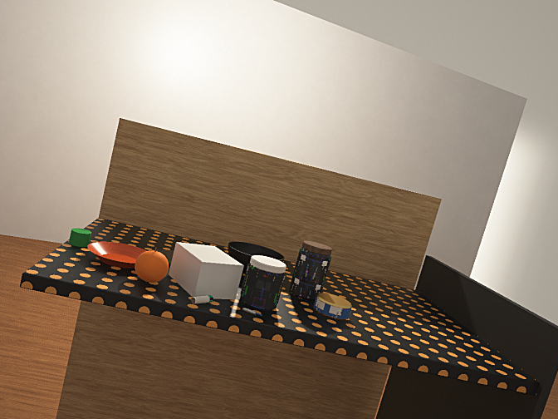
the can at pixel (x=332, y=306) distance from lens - 109.4 cm
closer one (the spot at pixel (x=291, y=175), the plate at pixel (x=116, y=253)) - the plate at pixel (x=116, y=253)
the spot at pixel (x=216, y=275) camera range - 100.4 cm
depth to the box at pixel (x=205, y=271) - 98.6 cm
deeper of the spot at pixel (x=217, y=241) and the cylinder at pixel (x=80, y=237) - the spot at pixel (x=217, y=241)
